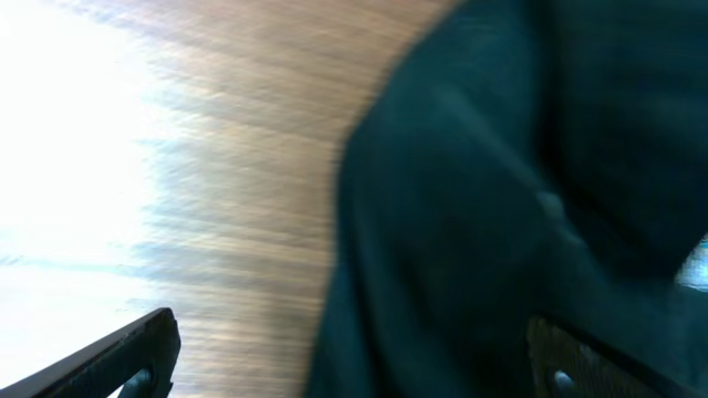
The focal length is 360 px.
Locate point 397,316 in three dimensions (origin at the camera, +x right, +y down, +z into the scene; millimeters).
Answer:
(19, 51, 156)

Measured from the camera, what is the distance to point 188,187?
5.56 inches

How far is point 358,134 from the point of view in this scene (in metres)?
0.15

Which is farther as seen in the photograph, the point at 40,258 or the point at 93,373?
the point at 40,258

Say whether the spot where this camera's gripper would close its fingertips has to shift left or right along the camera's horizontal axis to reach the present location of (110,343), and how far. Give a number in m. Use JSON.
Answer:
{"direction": "left", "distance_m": 0.049}

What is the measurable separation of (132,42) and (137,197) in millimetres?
59

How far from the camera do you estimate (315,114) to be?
0.497 feet

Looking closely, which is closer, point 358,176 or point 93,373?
point 93,373

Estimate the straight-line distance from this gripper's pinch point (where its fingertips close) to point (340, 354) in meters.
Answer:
0.07

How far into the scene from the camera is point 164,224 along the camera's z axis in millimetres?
140

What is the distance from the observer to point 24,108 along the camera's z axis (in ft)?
0.42

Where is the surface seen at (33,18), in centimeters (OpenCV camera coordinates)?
(-11.7, -6.6, 12.9)

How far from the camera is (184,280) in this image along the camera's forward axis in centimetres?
14.1

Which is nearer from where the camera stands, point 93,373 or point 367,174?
point 93,373

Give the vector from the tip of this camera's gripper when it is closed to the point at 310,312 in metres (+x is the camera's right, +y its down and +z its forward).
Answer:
(-0.018, 0.014, 0.057)

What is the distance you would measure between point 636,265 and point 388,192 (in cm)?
12.7

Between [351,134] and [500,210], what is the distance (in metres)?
0.07

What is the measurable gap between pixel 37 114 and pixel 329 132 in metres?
0.11

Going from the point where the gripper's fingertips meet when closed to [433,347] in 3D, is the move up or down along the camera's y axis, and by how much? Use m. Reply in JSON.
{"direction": "down", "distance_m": 0.032}

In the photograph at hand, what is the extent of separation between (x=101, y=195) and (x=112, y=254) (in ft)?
0.08

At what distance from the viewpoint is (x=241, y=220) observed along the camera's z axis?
146 millimetres

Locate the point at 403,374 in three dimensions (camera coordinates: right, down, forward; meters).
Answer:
(0.021, 0.076, 0.157)

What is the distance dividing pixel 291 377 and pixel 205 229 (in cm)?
7.2

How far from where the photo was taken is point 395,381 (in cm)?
15.6

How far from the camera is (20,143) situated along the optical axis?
0.13m
